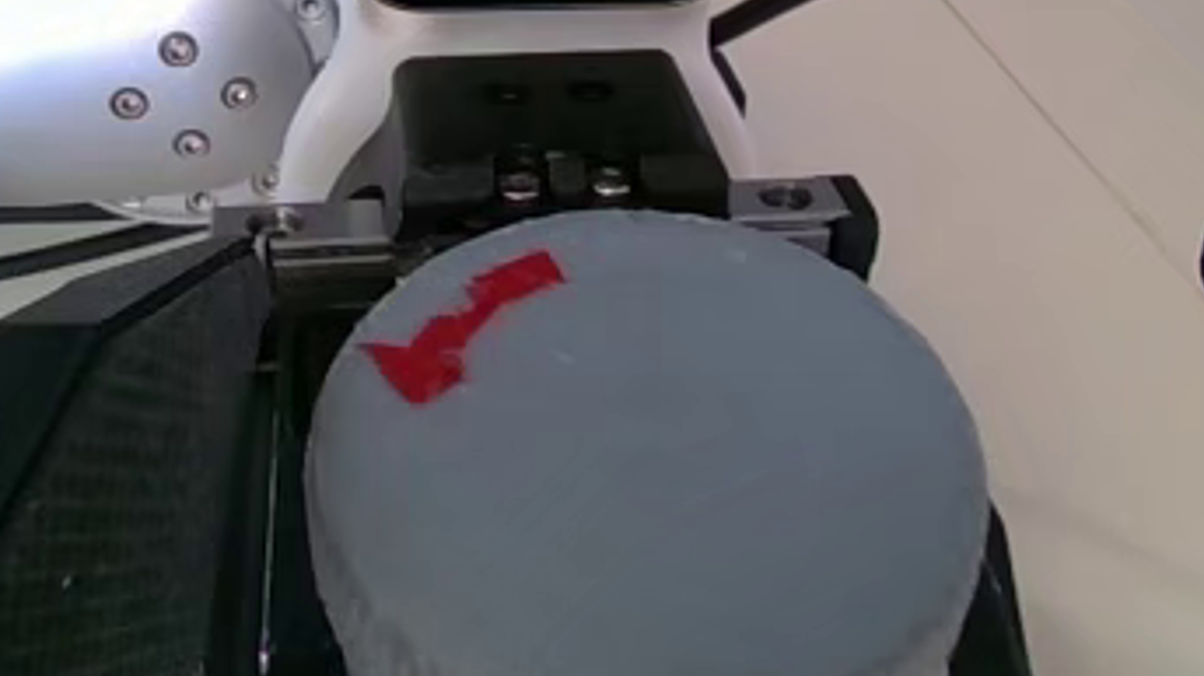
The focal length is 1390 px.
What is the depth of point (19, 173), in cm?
20.6
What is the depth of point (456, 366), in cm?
9.0
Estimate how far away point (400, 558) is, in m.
0.081
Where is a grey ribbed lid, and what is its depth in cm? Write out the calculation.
Location: (656, 569)
Opposite edges: (309, 511), (985, 511)
Span in the image = 985 - 309 = 676 px
Physical span ~ 4.2 cm
Depth = focal length * physical span / span in the image = 1390 * 4.2 / 676 = 8.6 cm
